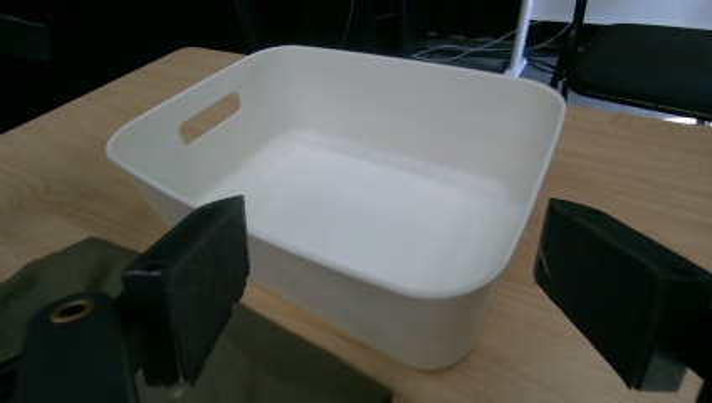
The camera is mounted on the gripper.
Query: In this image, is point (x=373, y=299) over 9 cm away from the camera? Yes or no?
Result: yes
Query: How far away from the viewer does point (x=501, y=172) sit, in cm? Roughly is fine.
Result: 30 cm
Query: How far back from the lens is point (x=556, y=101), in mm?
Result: 235 mm
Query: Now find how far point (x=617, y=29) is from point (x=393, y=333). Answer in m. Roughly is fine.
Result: 1.12 m
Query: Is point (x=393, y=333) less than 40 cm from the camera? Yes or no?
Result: yes
